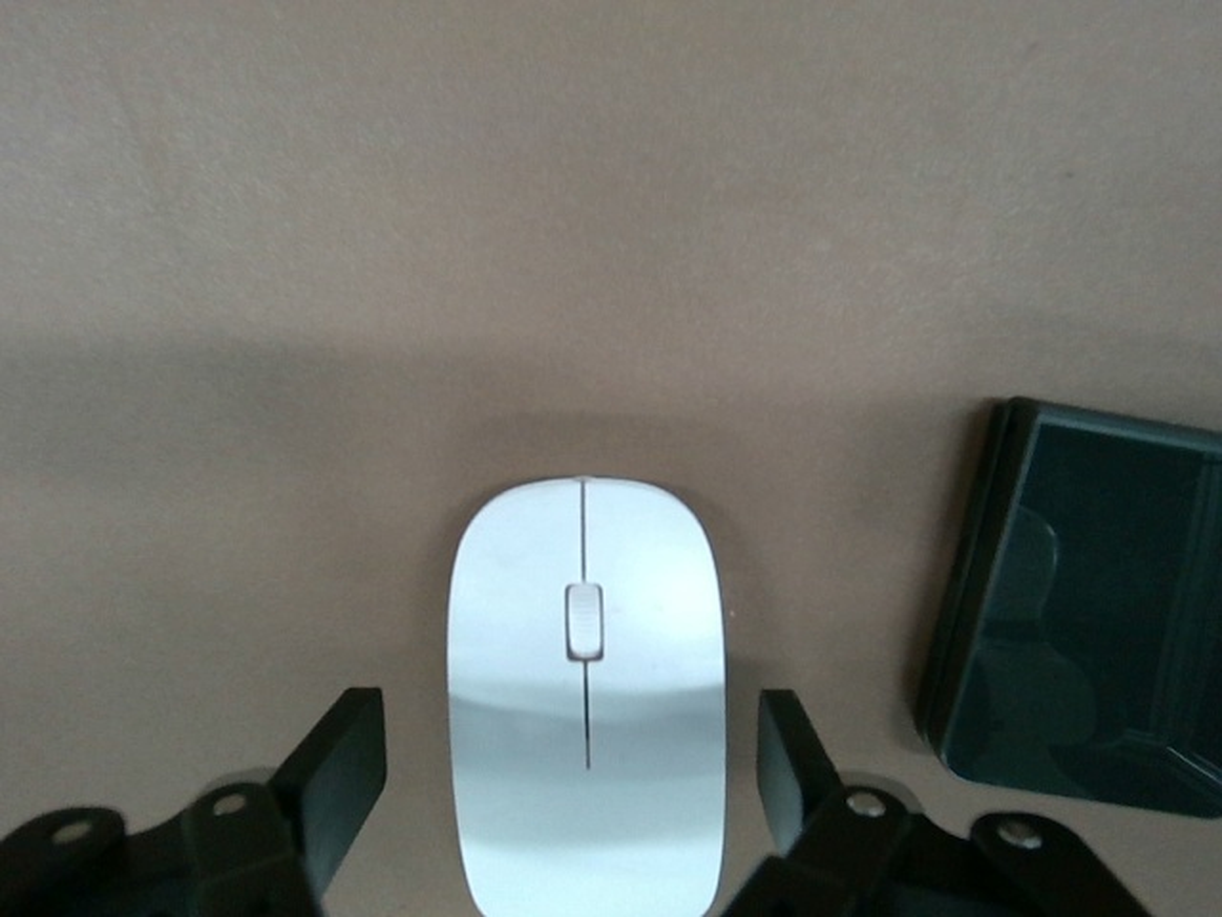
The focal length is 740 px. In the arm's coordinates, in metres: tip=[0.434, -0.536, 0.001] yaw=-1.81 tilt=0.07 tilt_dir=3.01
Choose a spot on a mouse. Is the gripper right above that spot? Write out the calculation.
Mouse: at (587, 698)
Going straight down, the gripper lands at: (570, 746)
Error right in the picture ≈ 0.005 m
Error up in the picture ≈ 0.019 m
Picture right, in the arm's axes = (cos(yaw), sin(yaw)) = (cos(-1.81), sin(-1.81)) = (-0.237, -0.972)
Picture up, in the arm's axes = (-sin(yaw), cos(yaw)) = (0.972, -0.237)
Move = error right · picture right + error up · picture up = 0.005 · (-0.237, -0.972) + 0.019 · (0.972, -0.237) = (0.017, -0.009) m
Goal = tip + move = (0.434, -0.536) + (0.017, -0.009) = (0.451, -0.545) m
Length of the move = √(0.017² + (-0.009)²) = 0.019 m
Lined up (within 0.02 m)? 0.019 < 0.02, so yes
